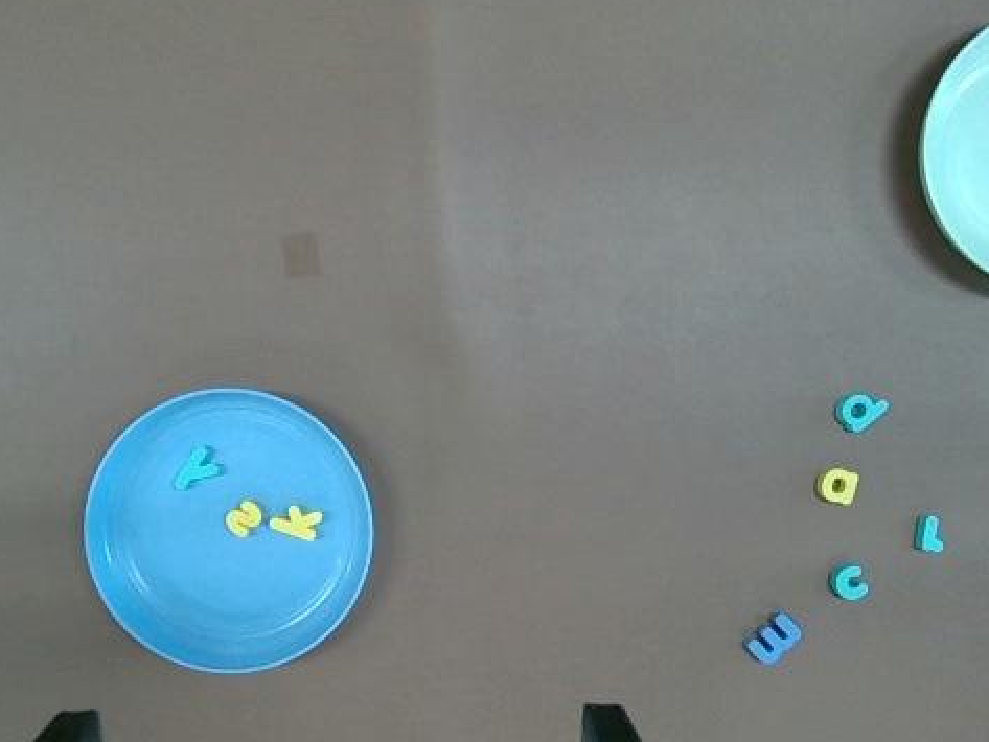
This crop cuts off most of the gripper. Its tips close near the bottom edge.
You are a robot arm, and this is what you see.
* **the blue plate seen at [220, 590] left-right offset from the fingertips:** left: 117 millimeters
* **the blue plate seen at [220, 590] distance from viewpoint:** 578 millimeters
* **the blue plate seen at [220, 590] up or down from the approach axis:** down
